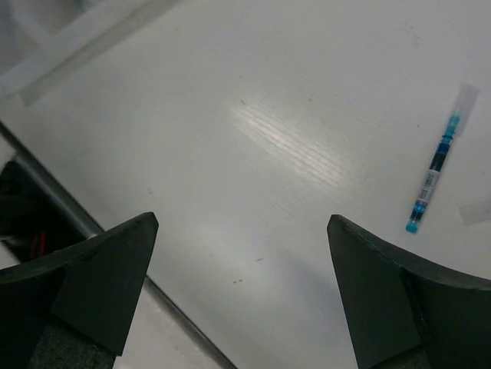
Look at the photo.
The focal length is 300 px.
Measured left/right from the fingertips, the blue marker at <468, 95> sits 7.9 in right.
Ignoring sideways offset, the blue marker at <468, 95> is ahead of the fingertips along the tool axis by 6.1 in.
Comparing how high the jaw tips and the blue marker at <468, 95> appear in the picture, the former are lower.
